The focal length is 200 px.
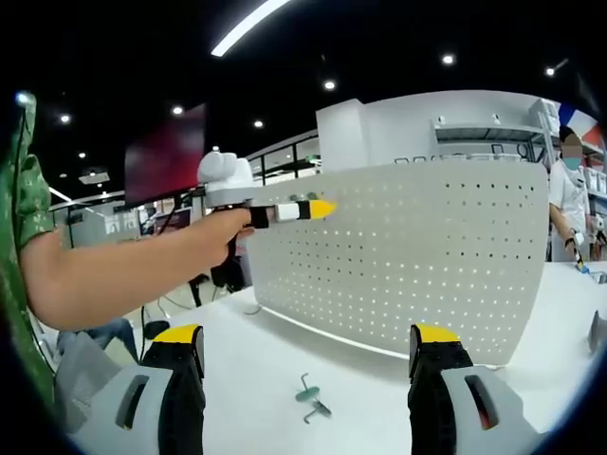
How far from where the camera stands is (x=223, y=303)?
64.4 centimetres

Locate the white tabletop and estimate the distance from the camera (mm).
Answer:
(237, 360), 361 mm

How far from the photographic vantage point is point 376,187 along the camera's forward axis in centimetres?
31.4

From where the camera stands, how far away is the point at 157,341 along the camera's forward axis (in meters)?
0.073

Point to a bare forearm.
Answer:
(123, 275)

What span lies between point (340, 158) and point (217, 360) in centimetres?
279.7

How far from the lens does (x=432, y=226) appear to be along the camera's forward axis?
0.866ft

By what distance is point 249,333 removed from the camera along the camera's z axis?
471mm

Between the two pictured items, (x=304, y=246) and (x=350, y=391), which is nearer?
(x=350, y=391)

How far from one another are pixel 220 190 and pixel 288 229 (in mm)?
245

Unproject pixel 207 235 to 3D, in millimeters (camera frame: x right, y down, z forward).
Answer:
(-117, 1, 216)

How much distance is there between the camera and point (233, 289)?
2550 millimetres

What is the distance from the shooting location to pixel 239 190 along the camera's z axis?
242 mm

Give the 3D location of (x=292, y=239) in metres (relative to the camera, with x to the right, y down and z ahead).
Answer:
(-0.032, 0.011, 0.461)

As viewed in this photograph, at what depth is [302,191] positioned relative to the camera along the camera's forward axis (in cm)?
41.7

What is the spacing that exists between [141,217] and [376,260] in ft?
20.338

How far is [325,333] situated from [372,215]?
0.306 m

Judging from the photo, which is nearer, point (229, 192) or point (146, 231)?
point (229, 192)

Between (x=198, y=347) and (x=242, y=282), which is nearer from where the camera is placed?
(x=198, y=347)
